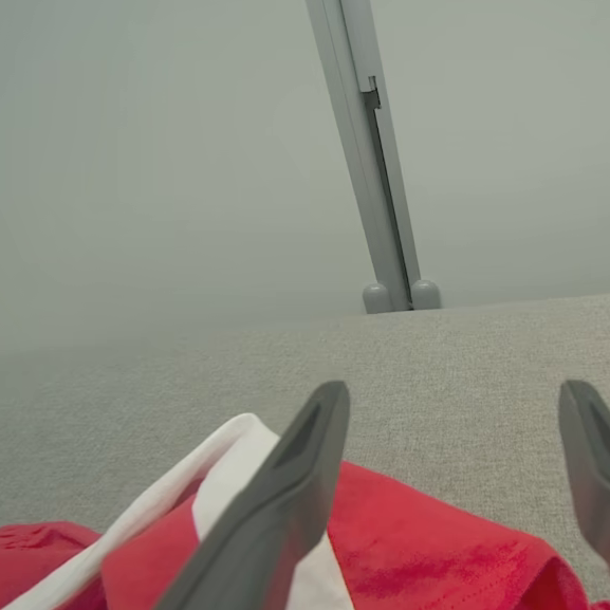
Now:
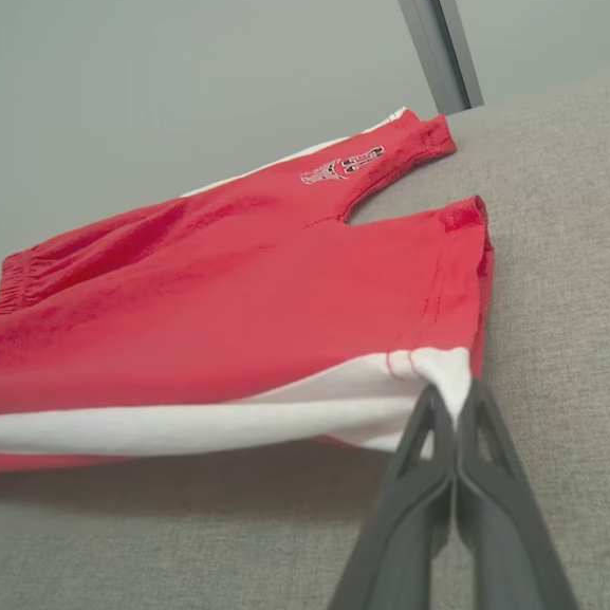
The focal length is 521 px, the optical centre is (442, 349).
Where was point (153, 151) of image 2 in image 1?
[69, 254]
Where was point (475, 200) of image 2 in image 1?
hidden
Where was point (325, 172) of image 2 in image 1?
hidden
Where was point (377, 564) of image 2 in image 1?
on the gripper
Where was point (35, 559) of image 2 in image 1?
out of view
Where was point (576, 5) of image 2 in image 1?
[512, 204]
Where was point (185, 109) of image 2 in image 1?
[113, 222]
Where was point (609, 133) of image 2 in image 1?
[525, 420]
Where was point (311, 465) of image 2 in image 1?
out of view
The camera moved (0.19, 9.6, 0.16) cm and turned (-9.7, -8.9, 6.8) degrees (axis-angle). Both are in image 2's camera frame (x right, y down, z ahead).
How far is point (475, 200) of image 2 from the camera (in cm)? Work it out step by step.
Match in image 1: hidden, so can't triangulate
Depth by eye ≈ 22.9 cm
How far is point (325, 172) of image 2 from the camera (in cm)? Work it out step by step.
Match in image 1: hidden, so can't triangulate
Depth by eye ≈ 32.9 cm
